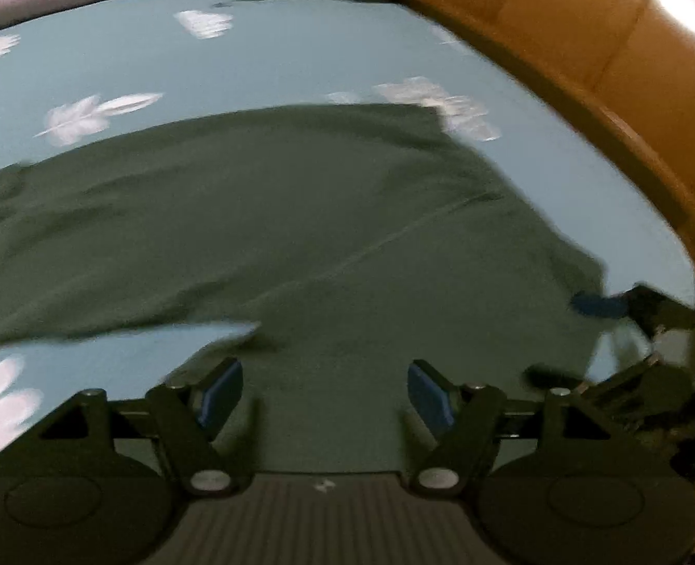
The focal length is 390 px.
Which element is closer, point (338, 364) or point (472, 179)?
point (338, 364)

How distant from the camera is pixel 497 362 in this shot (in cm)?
24.8

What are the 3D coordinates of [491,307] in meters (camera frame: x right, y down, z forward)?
(0.106, 0.019, 0.273)

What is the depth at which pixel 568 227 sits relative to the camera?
1.235 feet

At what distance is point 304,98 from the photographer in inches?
14.79

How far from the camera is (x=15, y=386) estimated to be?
0.153 m

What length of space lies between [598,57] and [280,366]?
70.7 centimetres

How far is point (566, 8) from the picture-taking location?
48.7 cm

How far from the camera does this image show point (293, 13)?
0.544m

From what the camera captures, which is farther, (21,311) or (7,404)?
(21,311)

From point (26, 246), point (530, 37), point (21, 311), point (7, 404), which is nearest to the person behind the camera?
point (7, 404)

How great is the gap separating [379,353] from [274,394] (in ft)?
0.220

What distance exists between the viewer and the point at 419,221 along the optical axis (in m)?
0.299

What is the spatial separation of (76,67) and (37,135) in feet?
0.479

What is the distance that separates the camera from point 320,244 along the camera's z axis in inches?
10.25

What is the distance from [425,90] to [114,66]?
40.1 centimetres

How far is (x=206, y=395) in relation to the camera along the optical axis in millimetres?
112

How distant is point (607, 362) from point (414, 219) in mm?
216

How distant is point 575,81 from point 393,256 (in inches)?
22.82

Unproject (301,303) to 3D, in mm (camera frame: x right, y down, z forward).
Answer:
(-27, 12, 226)

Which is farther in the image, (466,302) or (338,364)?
(466,302)

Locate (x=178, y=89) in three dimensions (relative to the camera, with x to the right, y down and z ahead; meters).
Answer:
(-0.172, -0.200, 0.336)

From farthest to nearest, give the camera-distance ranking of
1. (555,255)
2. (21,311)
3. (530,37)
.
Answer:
1. (530,37)
2. (555,255)
3. (21,311)
